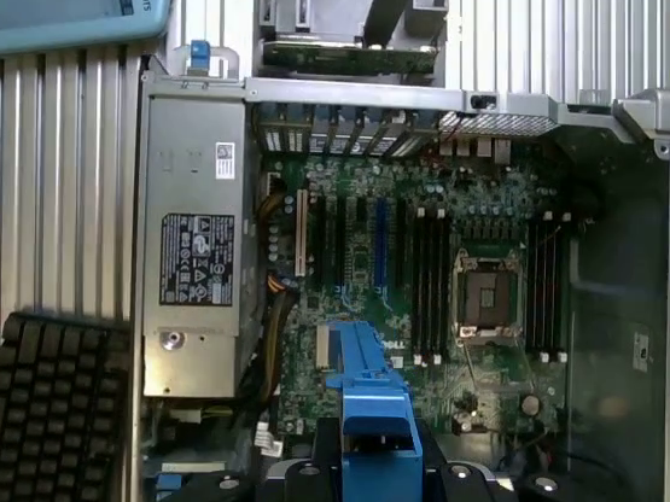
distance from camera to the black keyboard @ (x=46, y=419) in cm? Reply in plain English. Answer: The black keyboard @ (x=46, y=419) lies at roughly 45.6 cm from the camera.
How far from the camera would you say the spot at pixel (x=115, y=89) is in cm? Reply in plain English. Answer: Judging by eye, the spot at pixel (x=115, y=89) is 48.7 cm from the camera.
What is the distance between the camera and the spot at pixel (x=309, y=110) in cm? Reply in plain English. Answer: The camera is separated from the spot at pixel (x=309, y=110) by 35.0 cm.
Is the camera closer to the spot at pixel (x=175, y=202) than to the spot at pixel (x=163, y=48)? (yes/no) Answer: yes
